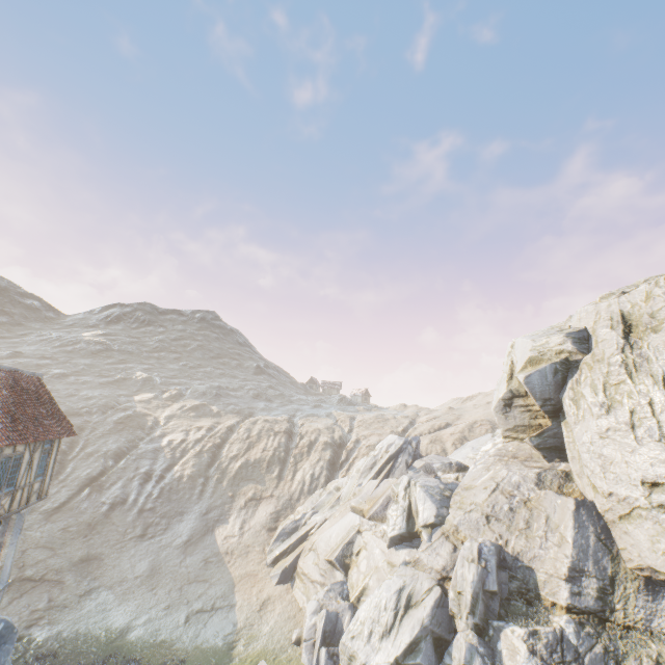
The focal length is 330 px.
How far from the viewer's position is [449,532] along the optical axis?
21.4 meters

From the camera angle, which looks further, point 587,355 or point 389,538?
point 389,538

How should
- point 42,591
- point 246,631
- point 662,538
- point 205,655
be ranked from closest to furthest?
1. point 662,538
2. point 205,655
3. point 246,631
4. point 42,591

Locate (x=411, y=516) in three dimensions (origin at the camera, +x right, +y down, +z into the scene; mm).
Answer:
(5704, 13234, 23859)

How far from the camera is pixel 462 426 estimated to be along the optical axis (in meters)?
47.2

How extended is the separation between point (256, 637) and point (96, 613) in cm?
1130

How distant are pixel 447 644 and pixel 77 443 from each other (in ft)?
149

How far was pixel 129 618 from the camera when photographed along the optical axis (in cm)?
2239

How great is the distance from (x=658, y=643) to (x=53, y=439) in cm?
2699

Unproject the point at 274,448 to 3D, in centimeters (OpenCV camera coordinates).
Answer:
(-799, 1606, 4609)

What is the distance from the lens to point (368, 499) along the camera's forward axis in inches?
1157

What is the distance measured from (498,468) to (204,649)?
2199 centimetres

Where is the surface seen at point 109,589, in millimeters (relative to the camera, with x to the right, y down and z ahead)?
(-16643, 19203, 24828)

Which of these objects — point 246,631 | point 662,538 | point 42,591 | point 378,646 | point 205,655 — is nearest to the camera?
point 662,538

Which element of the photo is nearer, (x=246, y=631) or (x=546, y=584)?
(x=546, y=584)

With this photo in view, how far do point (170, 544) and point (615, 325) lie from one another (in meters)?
37.9

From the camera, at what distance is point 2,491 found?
1291 cm

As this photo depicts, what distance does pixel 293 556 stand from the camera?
28.0m

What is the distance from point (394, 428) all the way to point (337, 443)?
10.7 m

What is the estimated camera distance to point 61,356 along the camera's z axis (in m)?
70.2

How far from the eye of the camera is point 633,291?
19.1 m

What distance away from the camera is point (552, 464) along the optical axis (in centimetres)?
2125

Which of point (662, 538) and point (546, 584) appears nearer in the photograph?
point (662, 538)
